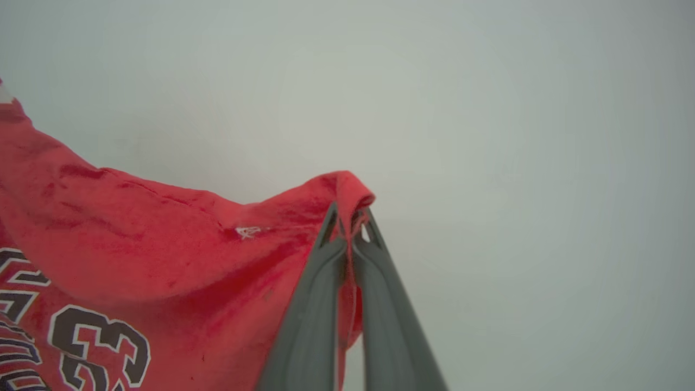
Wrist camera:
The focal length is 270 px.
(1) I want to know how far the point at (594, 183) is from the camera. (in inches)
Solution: 12.3 inches.
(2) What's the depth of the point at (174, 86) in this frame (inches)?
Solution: 16.3 inches.
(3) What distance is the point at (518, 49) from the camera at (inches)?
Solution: 12.2 inches.
